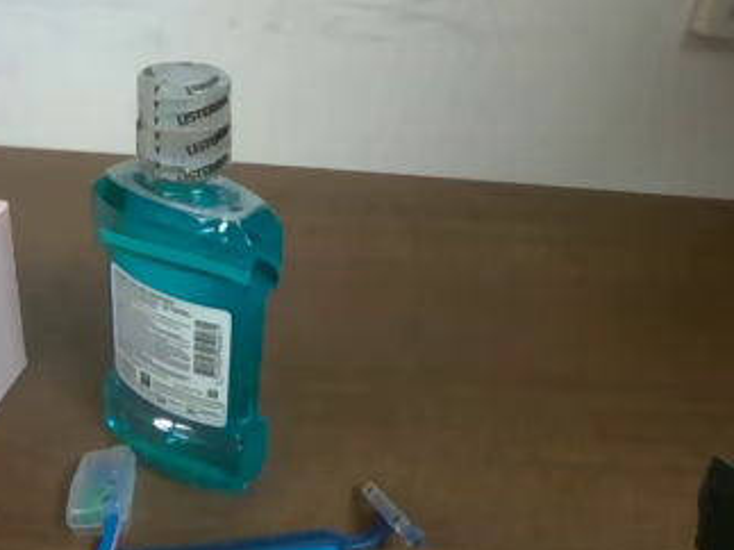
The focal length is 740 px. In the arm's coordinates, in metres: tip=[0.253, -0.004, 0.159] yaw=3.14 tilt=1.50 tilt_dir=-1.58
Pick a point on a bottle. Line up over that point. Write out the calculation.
Bottle: pixel (189, 230)
Where the gripper would land: below the picture
Error right in the picture ≈ -0.031 m
Error up in the picture ≈ 0.155 m
Picture right, in the arm's axes = (cos(yaw), sin(yaw)) = (cos(3.14), sin(3.14)) = (-1.000, 0.002)
Picture up, in the arm's axes = (-sin(yaw), cos(yaw)) = (-0.002, -1.000)
Move = error right * picture right + error up * picture up = -0.031 * (-1.000, 0.002) + 0.155 * (-0.002, -1.000) = (0.031, -0.155) m
New position = tip + move = (0.253, -0.004) + (0.031, -0.155) = (0.284, -0.159) m
Length of the move = sqrt(0.031^2 + (-0.155)^2) = 0.158 m
Lined up to begin with (within 0.02 m)? 0.158 >= 0.02, so no
